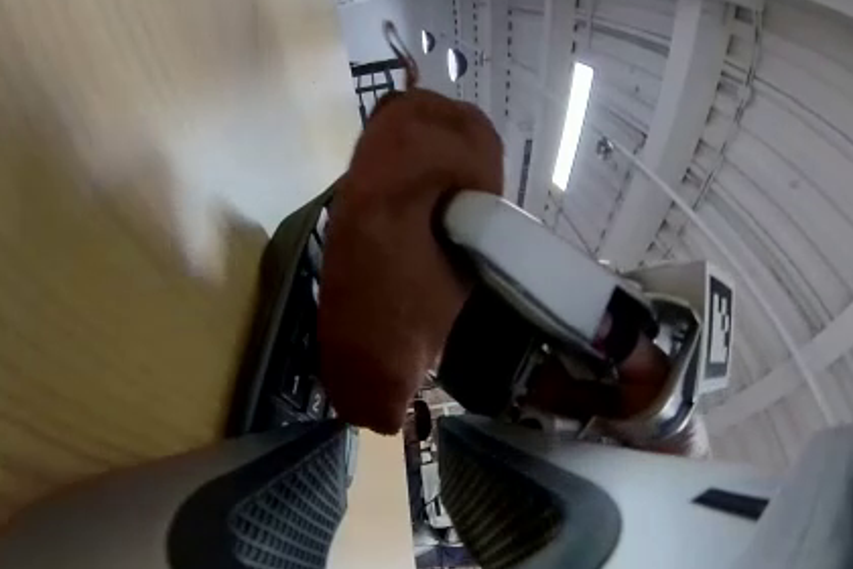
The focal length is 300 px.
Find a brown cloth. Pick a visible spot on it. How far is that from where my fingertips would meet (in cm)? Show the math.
Where the fingertips would meet: at (410, 405), depth ~ 11.0 cm
Brown cloth: at (395, 295), depth ~ 10.6 cm
Forward = object depth - fingertip depth = 10.6 - 11.0 = -0.4 cm
Right of the fingertips ~ -0.6 cm
Down from the fingertips ~ -4.2 cm
Total distance = sqrt(forward**2 + right**2 + down**2) = sqrt((-0.4)**2 + (-0.6)**2 + (-4.2)**2) = 4.3 cm
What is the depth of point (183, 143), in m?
0.09
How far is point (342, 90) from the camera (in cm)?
47.1
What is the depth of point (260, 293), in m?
0.13
